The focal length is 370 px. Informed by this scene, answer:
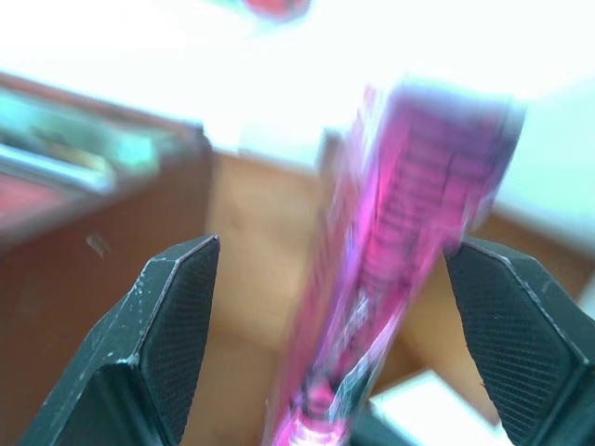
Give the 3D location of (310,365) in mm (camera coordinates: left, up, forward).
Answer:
(-3, -41, 107)

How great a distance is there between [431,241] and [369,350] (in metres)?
0.04

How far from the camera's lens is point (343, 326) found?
0.325ft

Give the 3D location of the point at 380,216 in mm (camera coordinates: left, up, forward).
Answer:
(-20, 2, 87)

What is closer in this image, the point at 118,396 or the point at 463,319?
the point at 118,396

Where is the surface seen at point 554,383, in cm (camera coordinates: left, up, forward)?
(-4.4, -2.7, 6.2)

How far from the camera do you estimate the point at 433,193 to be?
0.08m

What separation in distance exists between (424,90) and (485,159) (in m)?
0.02

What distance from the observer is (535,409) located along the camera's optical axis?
6.6 cm

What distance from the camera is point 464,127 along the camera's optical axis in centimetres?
7.7

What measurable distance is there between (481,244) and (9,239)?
0.19 metres

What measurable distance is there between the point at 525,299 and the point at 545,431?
2.3 centimetres

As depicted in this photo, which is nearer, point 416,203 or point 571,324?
point 571,324

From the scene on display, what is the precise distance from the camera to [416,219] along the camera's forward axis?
0.09 m

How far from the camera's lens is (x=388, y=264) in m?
0.09

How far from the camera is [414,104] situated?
0.08 metres

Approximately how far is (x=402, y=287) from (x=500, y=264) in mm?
25

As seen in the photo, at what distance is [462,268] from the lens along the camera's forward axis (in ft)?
0.29

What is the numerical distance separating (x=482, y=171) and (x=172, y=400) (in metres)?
0.08

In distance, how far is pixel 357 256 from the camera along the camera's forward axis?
9.2cm
